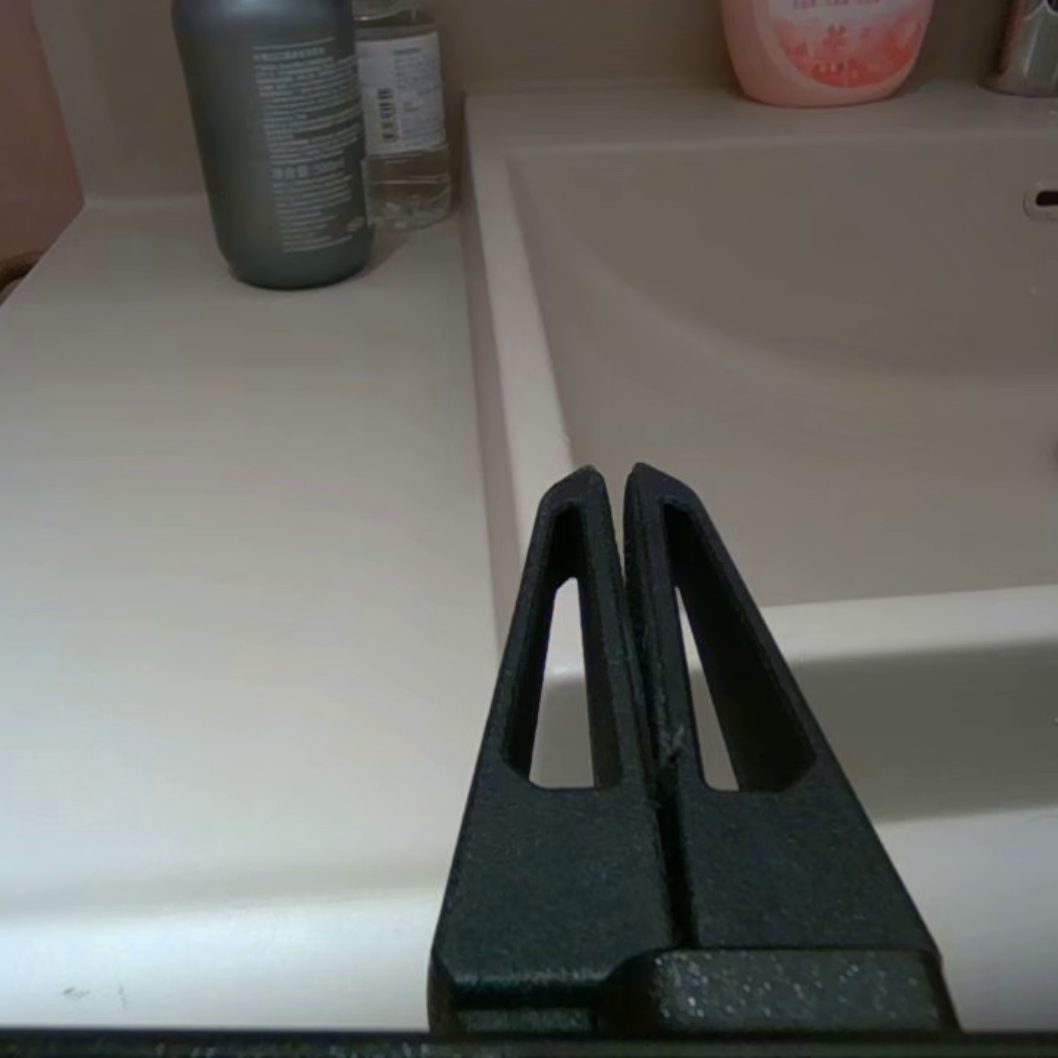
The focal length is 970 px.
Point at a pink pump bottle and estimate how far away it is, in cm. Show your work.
Pixel: (826, 53)
Edge pixels: (731, 53), (919, 53)
Size in pixels = 919 - 731 = 188 px
True size ≈ 9.9 cm
Distance = focal length × true size / size in pixels = 970 × 9.9 / 188 = 51.1 cm
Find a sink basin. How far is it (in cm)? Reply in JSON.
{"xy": [805, 313], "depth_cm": 49.2}
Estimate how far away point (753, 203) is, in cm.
46.9
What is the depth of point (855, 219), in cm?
47.7
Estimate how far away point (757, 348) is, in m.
0.496
